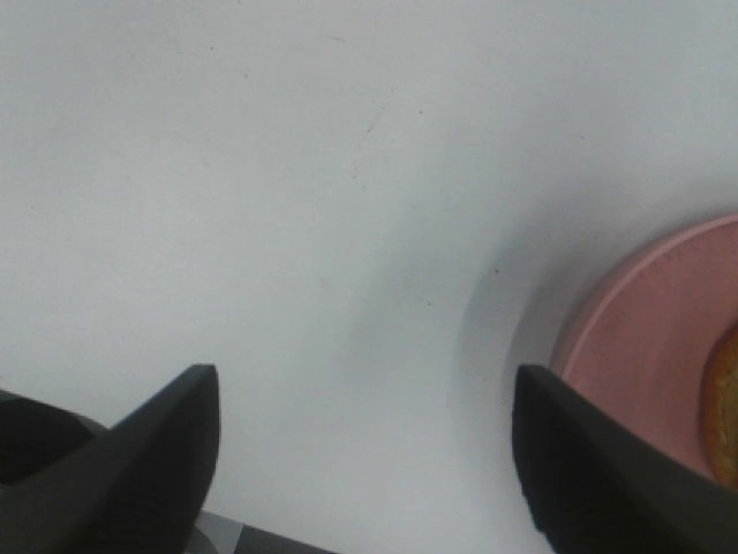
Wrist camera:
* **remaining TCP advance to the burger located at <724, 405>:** 11.9 cm.
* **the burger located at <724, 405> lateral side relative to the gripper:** Right.
